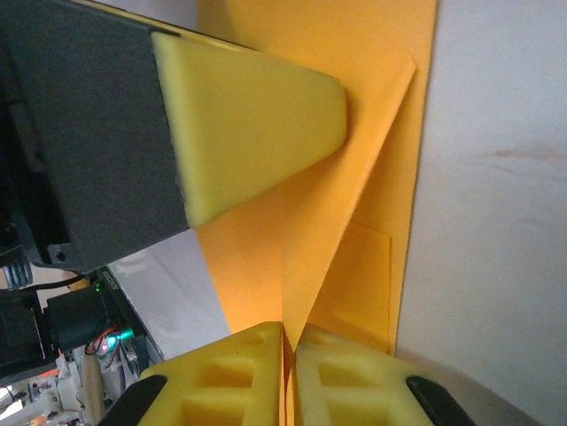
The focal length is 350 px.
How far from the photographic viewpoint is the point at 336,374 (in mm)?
73

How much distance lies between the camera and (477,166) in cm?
6.4

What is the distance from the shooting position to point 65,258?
0.262 feet

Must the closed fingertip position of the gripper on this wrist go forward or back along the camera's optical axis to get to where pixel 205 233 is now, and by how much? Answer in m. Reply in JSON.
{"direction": "forward", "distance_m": 0.073}

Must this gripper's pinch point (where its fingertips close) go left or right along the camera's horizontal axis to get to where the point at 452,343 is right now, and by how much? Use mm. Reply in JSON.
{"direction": "right", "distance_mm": 36}

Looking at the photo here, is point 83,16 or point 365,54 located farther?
point 365,54

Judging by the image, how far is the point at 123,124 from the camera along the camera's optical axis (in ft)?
0.201

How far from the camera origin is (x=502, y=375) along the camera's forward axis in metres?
0.069

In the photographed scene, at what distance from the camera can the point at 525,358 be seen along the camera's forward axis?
6.5 centimetres

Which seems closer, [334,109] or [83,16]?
[83,16]

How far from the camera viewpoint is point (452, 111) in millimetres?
66

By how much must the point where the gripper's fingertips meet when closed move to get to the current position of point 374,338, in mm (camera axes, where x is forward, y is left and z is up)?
(0, -24, 0)

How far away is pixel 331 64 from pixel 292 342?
69 mm

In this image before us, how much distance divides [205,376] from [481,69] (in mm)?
78

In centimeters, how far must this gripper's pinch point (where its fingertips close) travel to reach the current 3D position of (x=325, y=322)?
2.0

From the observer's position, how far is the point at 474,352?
0.073m

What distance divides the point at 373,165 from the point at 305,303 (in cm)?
4.1

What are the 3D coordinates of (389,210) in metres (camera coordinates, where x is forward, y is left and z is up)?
(0.081, -0.025, 0.001)

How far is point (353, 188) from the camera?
0.281 ft

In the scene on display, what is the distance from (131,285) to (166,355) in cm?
8.1

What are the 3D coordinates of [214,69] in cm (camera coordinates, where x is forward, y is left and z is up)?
(6.0, 1.2, 2.5)

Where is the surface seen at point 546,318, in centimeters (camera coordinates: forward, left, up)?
(6.1, -4.7, -1.9)

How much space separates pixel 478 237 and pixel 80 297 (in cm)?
41.7
